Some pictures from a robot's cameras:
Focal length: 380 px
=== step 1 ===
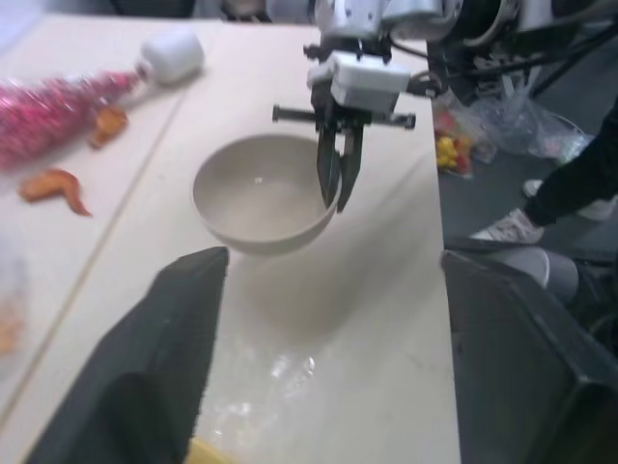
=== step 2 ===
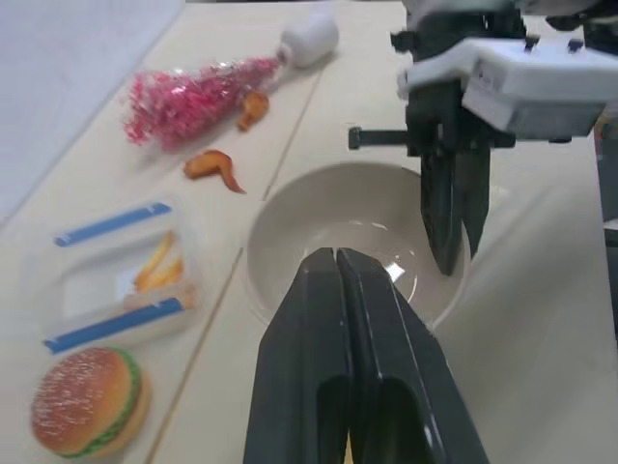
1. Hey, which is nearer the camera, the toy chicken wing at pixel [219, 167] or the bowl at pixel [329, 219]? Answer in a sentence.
In the depth comparison of the toy chicken wing at pixel [219, 167] and the bowl at pixel [329, 219], the closer one is the bowl.
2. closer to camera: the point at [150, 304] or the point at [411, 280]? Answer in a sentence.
In the depth comparison of the point at [150, 304] and the point at [411, 280], the closer one is the point at [411, 280].
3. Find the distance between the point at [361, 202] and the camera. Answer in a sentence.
From the viewpoint of this photo, the point at [361, 202] is 243 millimeters away.
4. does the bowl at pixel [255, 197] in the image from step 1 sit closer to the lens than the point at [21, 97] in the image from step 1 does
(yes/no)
Yes
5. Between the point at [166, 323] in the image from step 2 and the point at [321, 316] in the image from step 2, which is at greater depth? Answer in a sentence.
Between the point at [166, 323] in the image from step 2 and the point at [321, 316] in the image from step 2, the one lying at greater depth is the point at [166, 323] in the image from step 2.
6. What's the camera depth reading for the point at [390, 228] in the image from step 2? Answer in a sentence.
The point at [390, 228] in the image from step 2 sits 241 millimeters from the camera.
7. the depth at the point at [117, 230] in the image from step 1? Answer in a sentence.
Measured from the camera, the point at [117, 230] in the image from step 1 is 450 millimeters away.
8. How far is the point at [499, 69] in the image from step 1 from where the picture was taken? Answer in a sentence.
From the lens, the point at [499, 69] in the image from step 1 is about 337 millimeters away.
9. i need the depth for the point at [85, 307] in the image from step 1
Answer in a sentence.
The depth of the point at [85, 307] in the image from step 1 is 385 millimeters.
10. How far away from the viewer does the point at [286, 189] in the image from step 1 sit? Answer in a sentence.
Seen from the camera, the point at [286, 189] in the image from step 1 lies at a depth of 375 millimeters.
